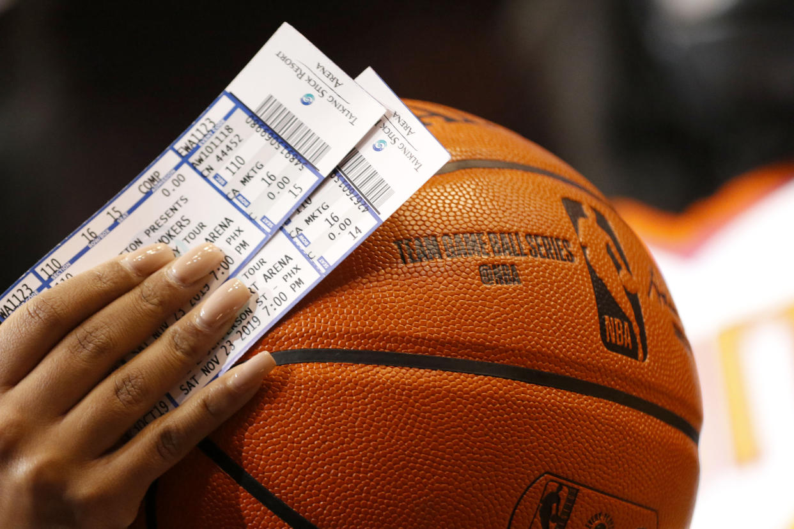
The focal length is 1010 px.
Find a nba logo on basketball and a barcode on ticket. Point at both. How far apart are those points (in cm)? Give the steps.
Nba logo on basketball: at (610, 282), depth: about 40.3 cm
Barcode on ticket: at (292, 129), depth: about 37.9 cm
Gap across the image: about 13.7 cm
Depth gap = 40.3 - 37.9 = 2.4 cm
Distance = sqrt(gap across the image^2 + depth gap^2) = sqrt(13.7^2 + 2.4^2) = 13.9 cm
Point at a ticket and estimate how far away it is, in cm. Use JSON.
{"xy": [325, 230], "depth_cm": 37.1}
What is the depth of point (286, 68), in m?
0.382
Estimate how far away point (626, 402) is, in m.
0.391
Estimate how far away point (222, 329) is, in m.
0.365
